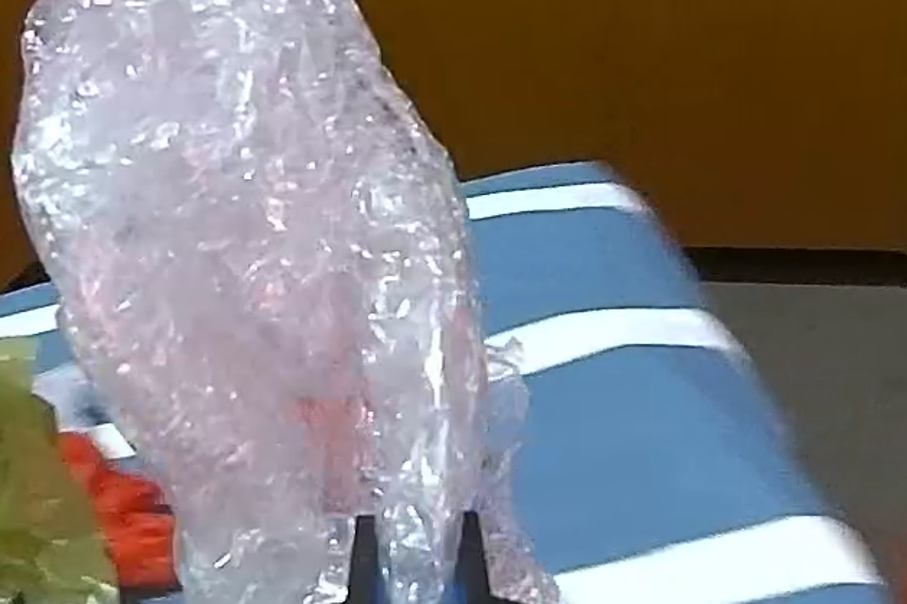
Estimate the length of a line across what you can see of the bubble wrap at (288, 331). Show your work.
Actual span ~ 5.2 cm
Edges: (101, 393), (473, 270)
Apparent span = sqrt((473 - 101)**2 + (393 - 270)**2) = 392 px
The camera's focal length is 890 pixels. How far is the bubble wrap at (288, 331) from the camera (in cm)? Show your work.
Depth = focal length * actual span / apparent span = 890 * 5.2 / 392 = 11.8 cm
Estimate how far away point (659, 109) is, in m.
1.091
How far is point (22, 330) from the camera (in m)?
0.503
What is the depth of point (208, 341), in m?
0.110
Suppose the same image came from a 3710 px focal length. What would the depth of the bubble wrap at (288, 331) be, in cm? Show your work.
Depth = focal length * actual span / apparent span = 3710 * 5.2 / 392 = 49.2 cm
